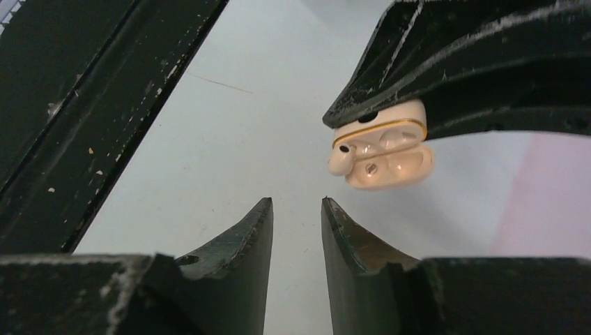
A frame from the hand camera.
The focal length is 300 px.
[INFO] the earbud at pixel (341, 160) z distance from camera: 6.6 inches
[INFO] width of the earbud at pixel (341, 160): 0.6 inches
